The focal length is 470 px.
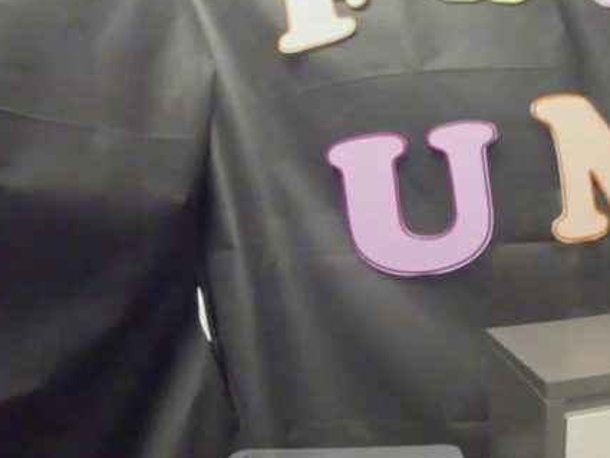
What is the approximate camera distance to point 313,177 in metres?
0.53

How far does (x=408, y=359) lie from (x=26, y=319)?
16.02 inches

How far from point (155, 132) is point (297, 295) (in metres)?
0.27

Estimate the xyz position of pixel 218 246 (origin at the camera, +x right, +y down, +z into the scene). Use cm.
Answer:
(-10.0, 2.1, 53.8)

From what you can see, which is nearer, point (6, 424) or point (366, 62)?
point (6, 424)

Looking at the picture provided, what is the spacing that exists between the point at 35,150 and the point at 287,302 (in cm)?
33.6

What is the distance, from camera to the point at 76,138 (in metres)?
0.47

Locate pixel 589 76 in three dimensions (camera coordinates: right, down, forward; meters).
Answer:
(0.332, -0.227, 0.470)

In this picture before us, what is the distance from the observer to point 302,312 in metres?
0.52

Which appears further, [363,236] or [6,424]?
[363,236]

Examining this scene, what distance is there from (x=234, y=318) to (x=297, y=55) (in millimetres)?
359

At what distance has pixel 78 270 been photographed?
0.46m

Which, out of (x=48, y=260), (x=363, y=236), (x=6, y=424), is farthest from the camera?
(x=363, y=236)

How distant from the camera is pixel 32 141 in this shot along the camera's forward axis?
1.341 feet

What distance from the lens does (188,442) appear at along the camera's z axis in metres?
0.47

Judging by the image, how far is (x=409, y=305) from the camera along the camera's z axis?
19.57 inches

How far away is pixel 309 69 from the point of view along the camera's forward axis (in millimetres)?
524

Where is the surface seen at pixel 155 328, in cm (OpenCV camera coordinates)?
(-17.0, 12.2, 50.0)

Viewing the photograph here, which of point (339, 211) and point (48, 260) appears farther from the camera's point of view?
point (339, 211)

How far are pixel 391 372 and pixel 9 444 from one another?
42.0cm

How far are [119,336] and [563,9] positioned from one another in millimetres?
705

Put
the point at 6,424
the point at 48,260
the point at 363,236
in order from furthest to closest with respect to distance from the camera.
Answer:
1. the point at 363,236
2. the point at 48,260
3. the point at 6,424

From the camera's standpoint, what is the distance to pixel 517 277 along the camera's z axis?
18.59 inches
